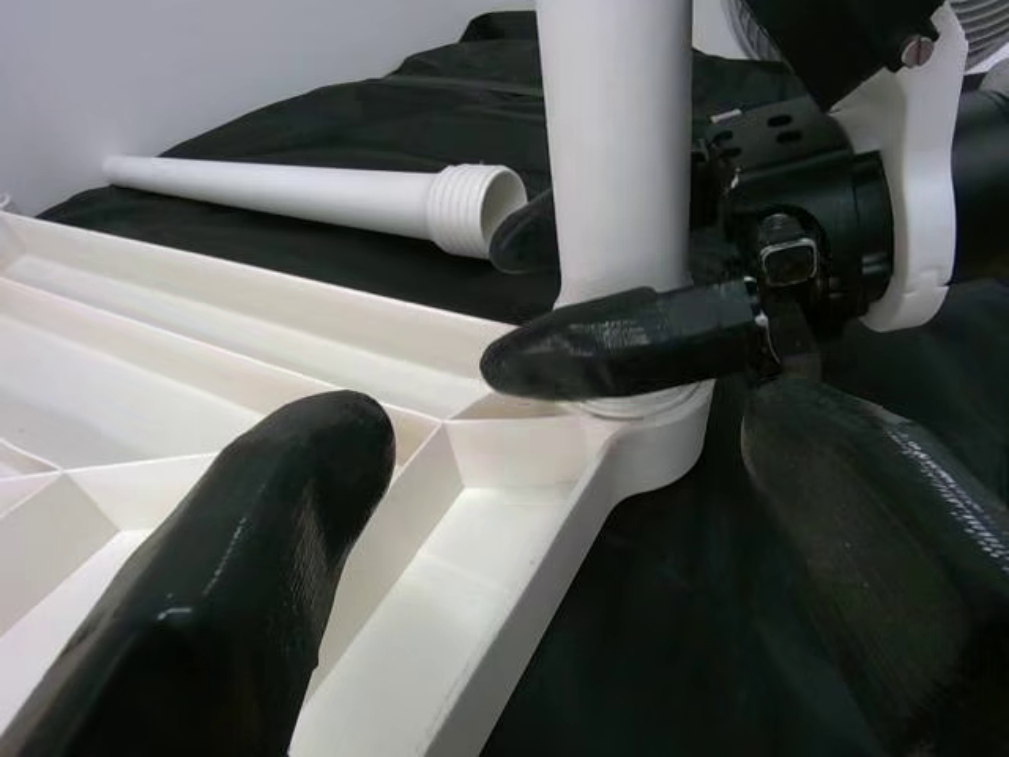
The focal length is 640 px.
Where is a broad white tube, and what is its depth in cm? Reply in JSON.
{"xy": [615, 54], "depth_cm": 13.2}
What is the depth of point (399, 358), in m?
0.240
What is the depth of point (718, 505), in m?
0.202
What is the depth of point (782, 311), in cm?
14.1
